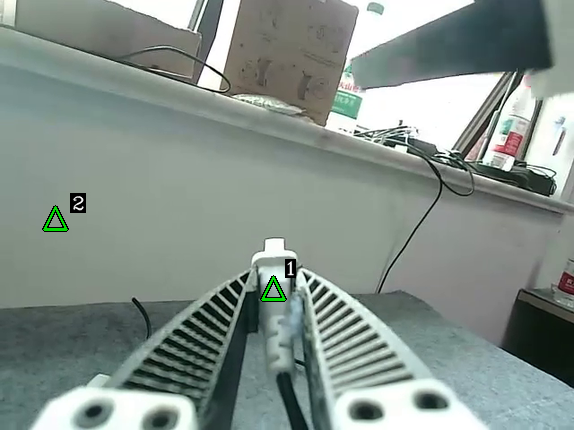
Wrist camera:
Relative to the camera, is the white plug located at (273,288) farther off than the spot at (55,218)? nope
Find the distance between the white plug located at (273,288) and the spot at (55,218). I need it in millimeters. 373
